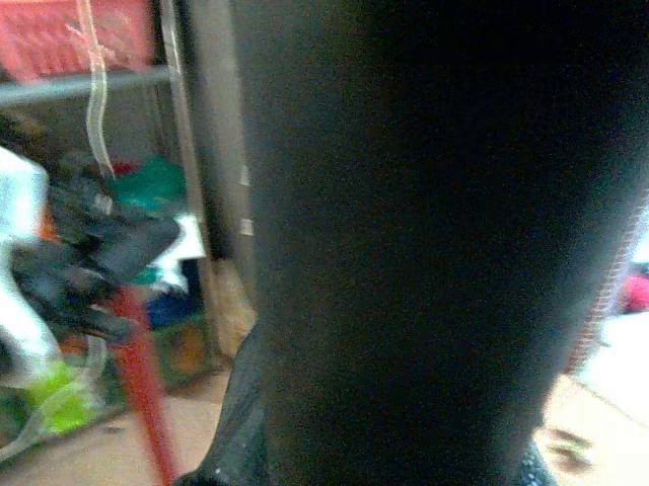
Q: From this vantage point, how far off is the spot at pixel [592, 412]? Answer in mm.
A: 965
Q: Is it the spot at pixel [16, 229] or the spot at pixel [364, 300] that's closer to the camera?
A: spot at pixel [364, 300]
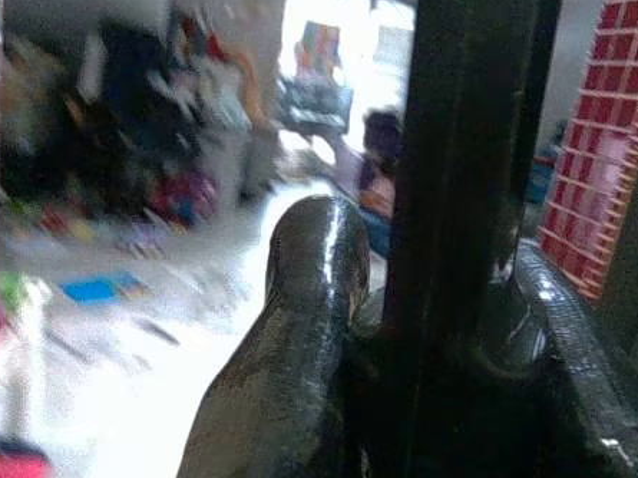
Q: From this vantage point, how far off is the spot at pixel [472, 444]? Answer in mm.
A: 59
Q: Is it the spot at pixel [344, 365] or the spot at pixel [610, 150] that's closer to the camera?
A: spot at pixel [344, 365]
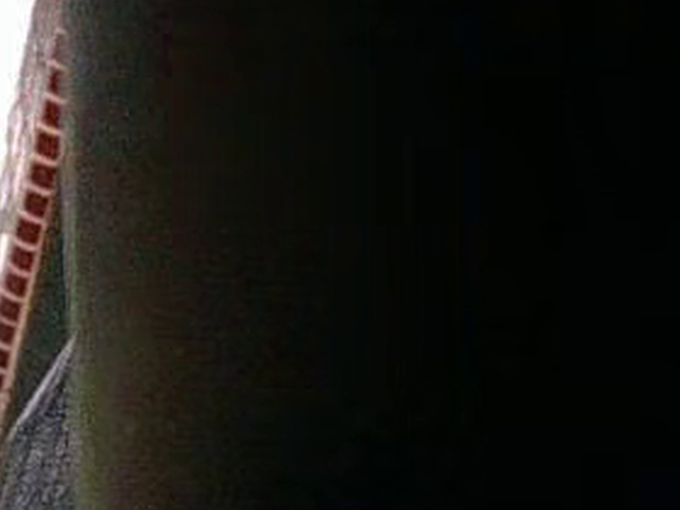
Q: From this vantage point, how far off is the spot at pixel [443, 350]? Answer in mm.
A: 70
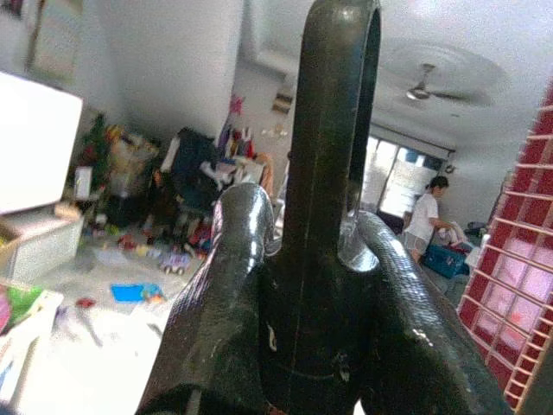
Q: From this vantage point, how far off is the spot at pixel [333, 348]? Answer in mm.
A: 62
